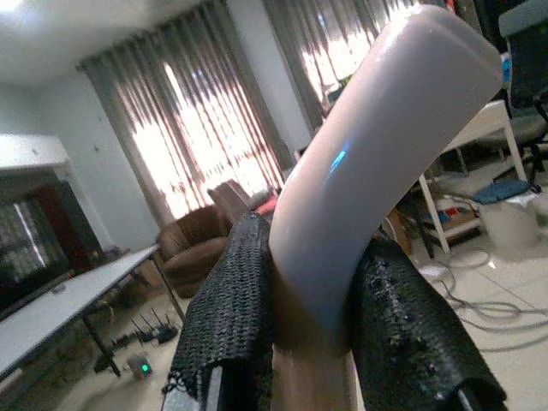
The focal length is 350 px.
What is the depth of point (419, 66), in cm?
6.8
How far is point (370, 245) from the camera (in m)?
0.077
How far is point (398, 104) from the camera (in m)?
0.069
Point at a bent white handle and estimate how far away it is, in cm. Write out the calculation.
Position in the image: (429, 72)
Edges: (291, 291), (463, 23)
Size in pixels = √((463 - 291)² + (291 - 23)²) = 318 px
Actual size ≈ 6.6 cm
Distance from the camera = focal length × actual size / size in pixels = 350 × 6.6 / 318 = 7.3 cm
